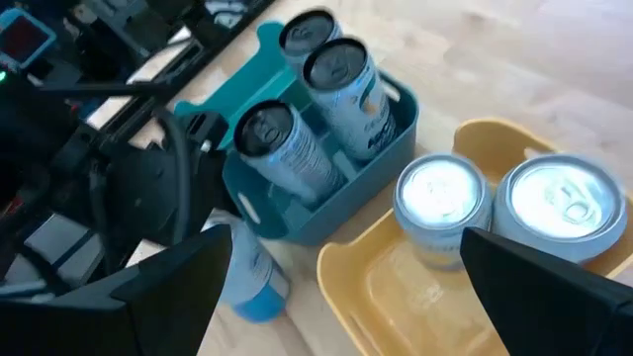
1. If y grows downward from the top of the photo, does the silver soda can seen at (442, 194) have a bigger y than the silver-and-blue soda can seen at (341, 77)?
Yes.
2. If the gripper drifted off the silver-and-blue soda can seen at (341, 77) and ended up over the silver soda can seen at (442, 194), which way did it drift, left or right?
Right.
